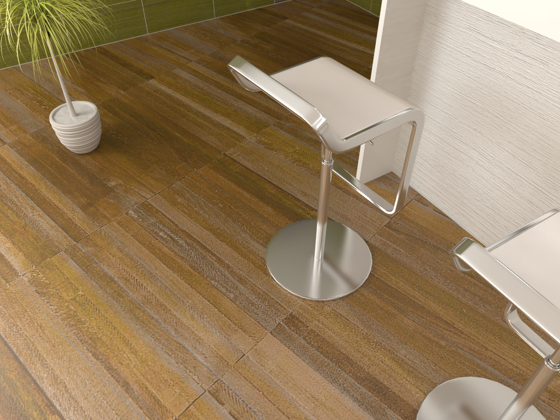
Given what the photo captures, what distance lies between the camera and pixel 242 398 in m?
1.51

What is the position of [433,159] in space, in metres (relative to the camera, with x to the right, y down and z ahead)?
(0.65, -0.21, 2.05)

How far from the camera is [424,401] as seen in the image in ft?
4.91

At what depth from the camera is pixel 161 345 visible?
5.40ft

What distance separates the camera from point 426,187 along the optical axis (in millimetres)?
2153

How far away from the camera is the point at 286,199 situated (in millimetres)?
2177

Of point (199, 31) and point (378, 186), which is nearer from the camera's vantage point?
point (378, 186)

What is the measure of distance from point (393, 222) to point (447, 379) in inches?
28.1

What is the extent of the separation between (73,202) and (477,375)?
5.77 ft

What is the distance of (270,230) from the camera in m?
2.04

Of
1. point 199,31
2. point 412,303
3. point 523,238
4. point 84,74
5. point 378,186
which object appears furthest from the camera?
point 199,31

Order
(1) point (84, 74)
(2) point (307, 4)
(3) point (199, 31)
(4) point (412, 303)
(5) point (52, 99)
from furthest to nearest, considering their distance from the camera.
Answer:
(2) point (307, 4) > (3) point (199, 31) > (1) point (84, 74) > (5) point (52, 99) > (4) point (412, 303)

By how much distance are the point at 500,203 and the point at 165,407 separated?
1384 mm

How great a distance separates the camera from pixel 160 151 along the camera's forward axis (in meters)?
2.43

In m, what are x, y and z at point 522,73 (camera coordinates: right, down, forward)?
(0.78, -0.44, 1.56)

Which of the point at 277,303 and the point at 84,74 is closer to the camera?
the point at 277,303

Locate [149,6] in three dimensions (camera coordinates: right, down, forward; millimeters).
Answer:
(-888, -1381, 3287)

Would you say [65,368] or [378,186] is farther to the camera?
[378,186]

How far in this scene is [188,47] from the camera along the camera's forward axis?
128 inches

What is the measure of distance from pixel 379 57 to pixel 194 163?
1.02 m

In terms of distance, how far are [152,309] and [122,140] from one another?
3.57 feet

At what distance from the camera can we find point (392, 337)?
167 centimetres

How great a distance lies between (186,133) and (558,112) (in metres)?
1.71
